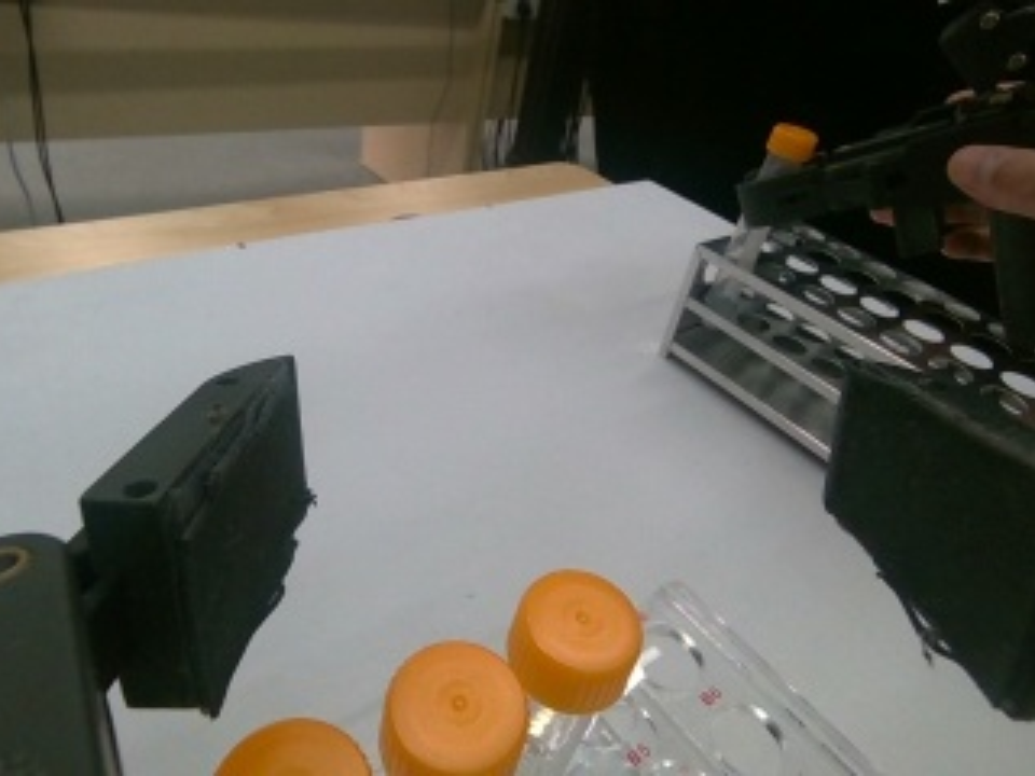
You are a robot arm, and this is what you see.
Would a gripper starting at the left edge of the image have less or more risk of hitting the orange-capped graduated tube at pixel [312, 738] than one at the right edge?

more

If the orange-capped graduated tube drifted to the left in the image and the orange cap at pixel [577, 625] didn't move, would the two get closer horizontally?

no

